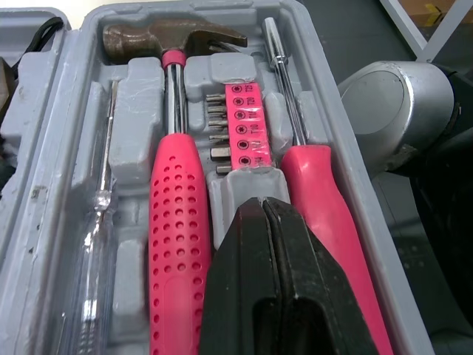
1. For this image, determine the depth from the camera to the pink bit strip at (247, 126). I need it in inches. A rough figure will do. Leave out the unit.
5
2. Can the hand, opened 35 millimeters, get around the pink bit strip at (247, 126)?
Yes.
